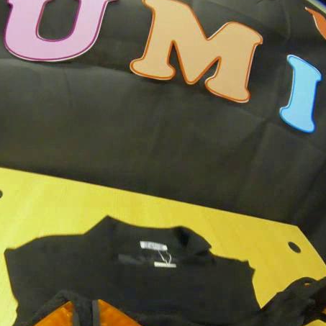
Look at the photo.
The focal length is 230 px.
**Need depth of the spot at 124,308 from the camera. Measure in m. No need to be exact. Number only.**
0.21

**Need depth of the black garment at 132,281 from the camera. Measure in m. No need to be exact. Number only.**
0.26

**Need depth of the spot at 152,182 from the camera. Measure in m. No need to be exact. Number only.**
0.61

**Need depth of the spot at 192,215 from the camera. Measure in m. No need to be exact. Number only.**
0.53

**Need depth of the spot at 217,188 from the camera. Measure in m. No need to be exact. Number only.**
0.65

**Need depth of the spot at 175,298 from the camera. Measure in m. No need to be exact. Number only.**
0.25

